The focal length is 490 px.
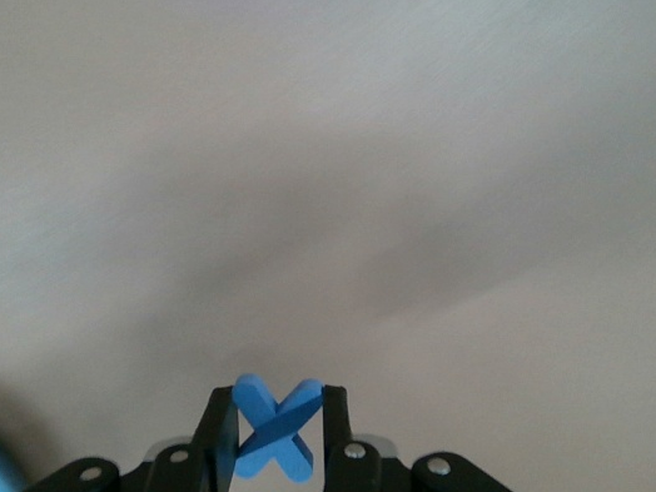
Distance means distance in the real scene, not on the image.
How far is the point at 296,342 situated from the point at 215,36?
0.471ft

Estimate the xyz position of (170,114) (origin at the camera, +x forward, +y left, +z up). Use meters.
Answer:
(0.209, 0.069, 0.058)

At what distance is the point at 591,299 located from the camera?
0.755 feet

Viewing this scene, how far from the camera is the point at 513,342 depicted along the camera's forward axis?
236mm

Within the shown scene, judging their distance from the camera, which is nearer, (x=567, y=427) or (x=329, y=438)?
(x=329, y=438)

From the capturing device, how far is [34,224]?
8.75 inches

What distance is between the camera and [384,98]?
0.679 ft

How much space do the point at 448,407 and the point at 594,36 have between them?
180mm

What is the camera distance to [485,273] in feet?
0.745

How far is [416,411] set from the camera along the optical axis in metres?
0.246

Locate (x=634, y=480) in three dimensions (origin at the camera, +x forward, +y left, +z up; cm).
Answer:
(25.5, -15.7, -12.0)

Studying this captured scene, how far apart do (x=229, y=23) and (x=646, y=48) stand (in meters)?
0.174

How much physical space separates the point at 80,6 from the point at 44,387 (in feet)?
0.607

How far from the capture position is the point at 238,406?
0.488ft

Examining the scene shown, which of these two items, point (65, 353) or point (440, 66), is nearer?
point (440, 66)

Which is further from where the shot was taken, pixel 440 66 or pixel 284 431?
pixel 440 66

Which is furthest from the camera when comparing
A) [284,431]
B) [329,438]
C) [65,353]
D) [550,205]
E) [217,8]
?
[65,353]

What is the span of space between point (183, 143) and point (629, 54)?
0.633ft

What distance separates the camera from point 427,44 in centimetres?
20.2

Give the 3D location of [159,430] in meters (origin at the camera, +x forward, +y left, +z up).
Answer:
(0.250, 0.088, -0.096)

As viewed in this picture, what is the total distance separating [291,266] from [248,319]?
0.035 m

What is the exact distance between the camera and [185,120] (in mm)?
210

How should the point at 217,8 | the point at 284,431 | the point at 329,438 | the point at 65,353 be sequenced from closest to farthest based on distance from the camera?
the point at 329,438, the point at 284,431, the point at 217,8, the point at 65,353
